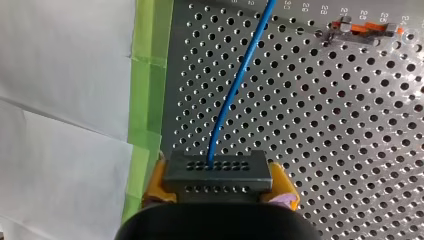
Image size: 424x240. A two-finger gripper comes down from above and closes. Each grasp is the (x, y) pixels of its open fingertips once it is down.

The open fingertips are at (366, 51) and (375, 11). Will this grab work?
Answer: Yes

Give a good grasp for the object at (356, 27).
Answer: [[353, 53], [365, 2]]

